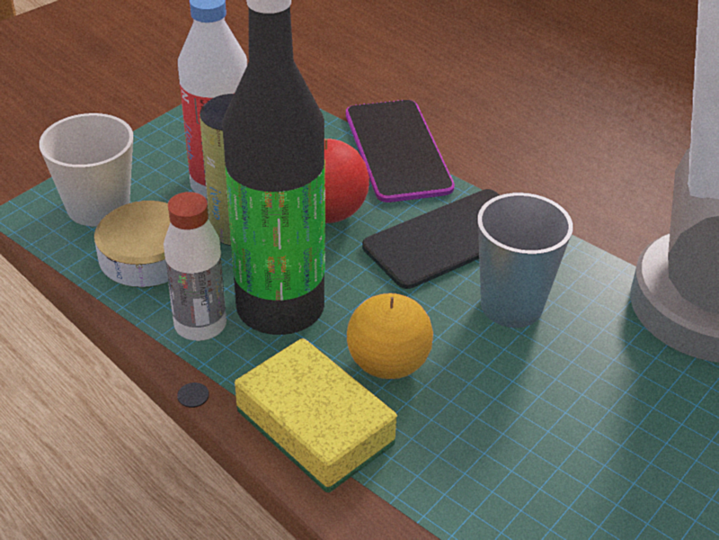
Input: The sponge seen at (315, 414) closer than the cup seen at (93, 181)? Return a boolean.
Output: True
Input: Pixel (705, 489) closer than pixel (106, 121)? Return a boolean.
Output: True
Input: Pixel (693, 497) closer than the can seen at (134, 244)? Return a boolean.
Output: True
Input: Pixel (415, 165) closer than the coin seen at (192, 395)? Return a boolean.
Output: False
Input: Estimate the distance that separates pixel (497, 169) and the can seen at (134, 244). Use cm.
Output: About 37.1 centimeters.
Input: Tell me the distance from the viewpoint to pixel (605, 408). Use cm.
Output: About 85.2 centimeters.
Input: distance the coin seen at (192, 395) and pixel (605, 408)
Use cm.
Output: About 32.3 centimeters.
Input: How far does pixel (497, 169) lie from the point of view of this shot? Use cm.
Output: About 108.1 centimeters.
